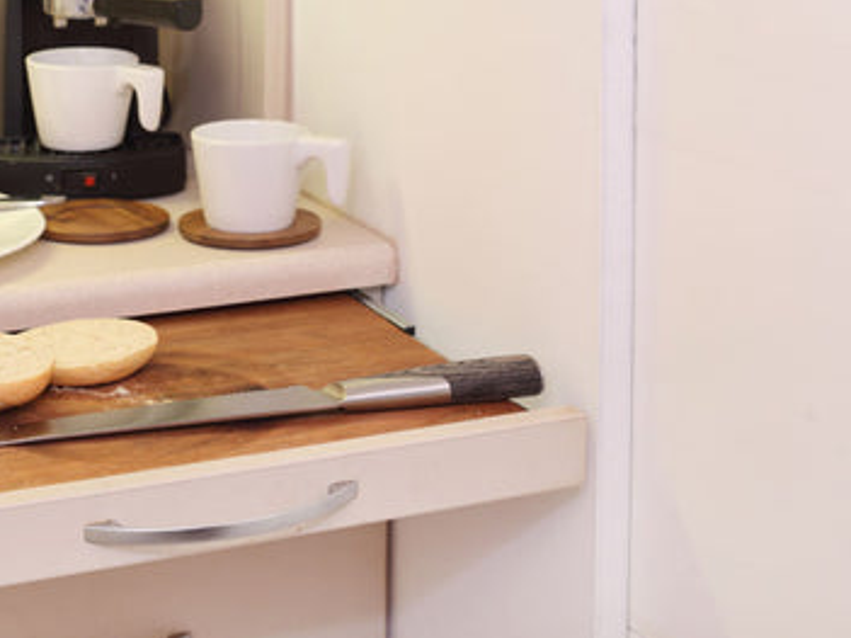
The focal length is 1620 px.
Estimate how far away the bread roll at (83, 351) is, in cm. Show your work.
Edge pixels: (23, 332), (159, 341)
Real size ~ 9.2 cm
Size in the image = sqrt((159 - 23)**2 + (341 - 332)**2) = 136 px
Distance from the camera = focal length * real size / size in the image = 1620 * 9.2 / 136 = 109.6 cm
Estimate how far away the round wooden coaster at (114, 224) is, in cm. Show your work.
Edge pixels: (45, 221), (171, 221)
Real size ~ 10.3 cm
Size in the image = 171 - 45 = 126 px
Distance from the camera = focal length * real size / size in the image = 1620 * 10.3 / 126 = 132.4 cm
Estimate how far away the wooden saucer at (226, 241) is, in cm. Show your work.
Edge pixels: (178, 230), (321, 230)
Real size ~ 11.3 cm
Size in the image = 321 - 178 = 143 px
Distance from the camera = focal length * real size / size in the image = 1620 * 11.3 / 143 = 128.0 cm
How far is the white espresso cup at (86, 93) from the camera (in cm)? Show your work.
Edge pixels: (30, 98), (163, 98)
Real size ~ 11.7 cm
Size in the image = 163 - 30 = 133 px
Distance from the camera = focal length * real size / size in the image = 1620 * 11.7 / 133 = 142.5 cm
